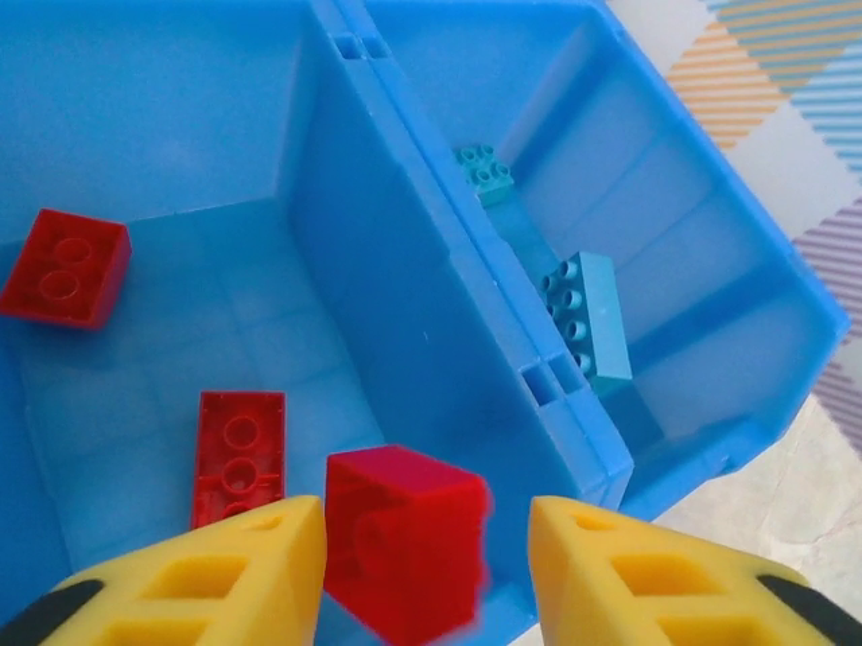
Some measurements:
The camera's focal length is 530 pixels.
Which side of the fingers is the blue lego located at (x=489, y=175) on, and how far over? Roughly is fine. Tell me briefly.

Roughly 4 centimeters right.

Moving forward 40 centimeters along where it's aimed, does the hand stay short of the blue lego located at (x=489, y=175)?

no

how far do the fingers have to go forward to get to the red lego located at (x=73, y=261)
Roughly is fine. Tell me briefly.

That'd be 13 centimeters.

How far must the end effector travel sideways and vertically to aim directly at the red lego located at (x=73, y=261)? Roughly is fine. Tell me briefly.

Shift it 14 centimeters left and 0 centimeters up.

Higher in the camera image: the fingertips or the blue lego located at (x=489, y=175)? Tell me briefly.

The blue lego located at (x=489, y=175) is higher in the camera image.

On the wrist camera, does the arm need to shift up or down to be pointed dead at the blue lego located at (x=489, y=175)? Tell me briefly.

The answer is up.

